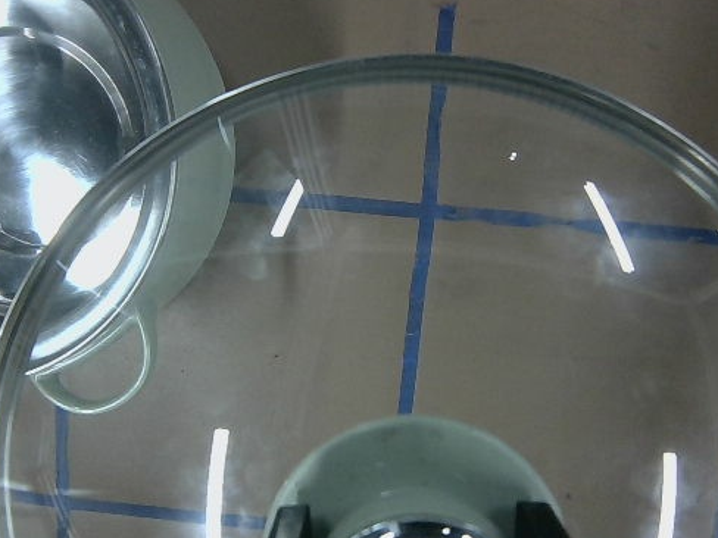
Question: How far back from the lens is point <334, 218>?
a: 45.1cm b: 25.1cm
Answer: a

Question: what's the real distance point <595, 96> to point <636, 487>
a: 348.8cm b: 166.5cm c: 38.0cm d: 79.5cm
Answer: c

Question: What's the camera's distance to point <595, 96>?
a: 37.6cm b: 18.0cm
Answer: b

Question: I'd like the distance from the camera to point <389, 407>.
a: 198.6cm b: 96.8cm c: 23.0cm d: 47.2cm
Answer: d

